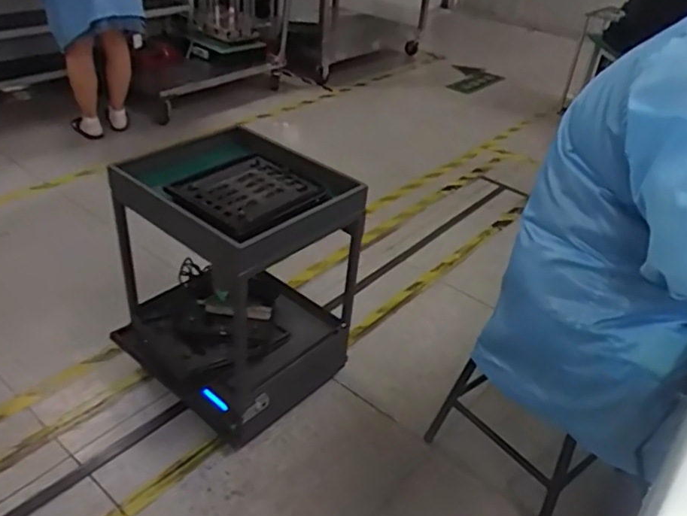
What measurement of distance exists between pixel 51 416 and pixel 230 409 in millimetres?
427

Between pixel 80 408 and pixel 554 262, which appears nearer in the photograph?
pixel 554 262

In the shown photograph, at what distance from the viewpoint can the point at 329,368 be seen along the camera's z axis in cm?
150.8

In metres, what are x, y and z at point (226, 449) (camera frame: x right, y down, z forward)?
(-0.274, 0.446, 1.367)

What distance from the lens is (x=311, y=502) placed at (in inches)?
50.88

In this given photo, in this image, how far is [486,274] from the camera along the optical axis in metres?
2.02

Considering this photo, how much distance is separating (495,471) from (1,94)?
244.3 cm

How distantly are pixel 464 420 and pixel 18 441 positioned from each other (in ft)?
3.48

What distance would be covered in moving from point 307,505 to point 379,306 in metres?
0.74

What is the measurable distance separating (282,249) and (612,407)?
0.65 m

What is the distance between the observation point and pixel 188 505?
1.25 meters

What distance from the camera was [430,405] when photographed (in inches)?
61.48

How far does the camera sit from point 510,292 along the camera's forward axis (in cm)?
113.3

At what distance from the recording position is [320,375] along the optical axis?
58.98 inches

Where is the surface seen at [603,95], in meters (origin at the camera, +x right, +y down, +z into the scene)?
(0.401, -0.250, 0.907)

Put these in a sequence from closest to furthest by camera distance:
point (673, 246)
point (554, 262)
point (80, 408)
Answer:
point (673, 246), point (554, 262), point (80, 408)

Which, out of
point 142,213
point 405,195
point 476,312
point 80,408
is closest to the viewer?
point 142,213

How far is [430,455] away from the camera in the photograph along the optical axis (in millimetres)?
1428

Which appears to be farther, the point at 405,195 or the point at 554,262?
the point at 405,195

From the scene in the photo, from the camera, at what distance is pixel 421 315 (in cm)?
185.0

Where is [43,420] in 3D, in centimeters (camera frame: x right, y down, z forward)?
(-69.6, 37.7, 135.7)

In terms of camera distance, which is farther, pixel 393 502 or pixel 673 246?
pixel 393 502

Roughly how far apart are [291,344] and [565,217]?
74.6cm
